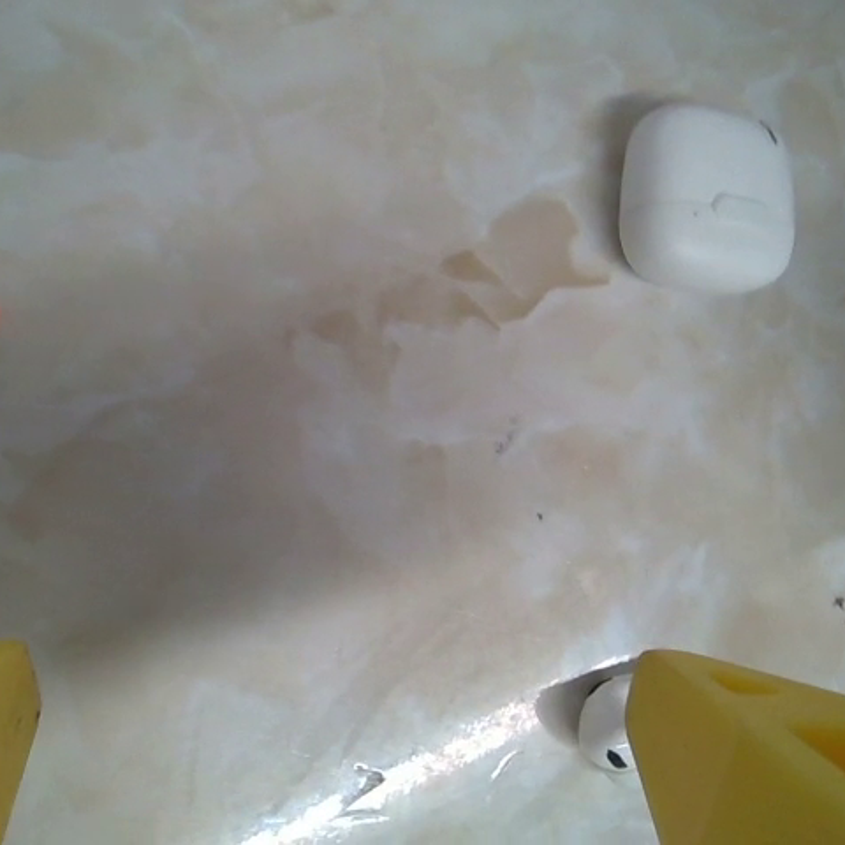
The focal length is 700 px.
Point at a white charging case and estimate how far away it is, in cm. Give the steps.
Position in the image: (705, 219)
Edge pixels: (706, 108), (706, 291)
Size in the image = 291 - 108 = 183 px
Physical size ≈ 4.5 cm
Depth = focal length · physical size / size in the image = 700 · 4.5 / 183 = 17.2 cm
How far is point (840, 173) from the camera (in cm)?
20.2
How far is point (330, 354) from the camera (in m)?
0.158
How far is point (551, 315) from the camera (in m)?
0.173
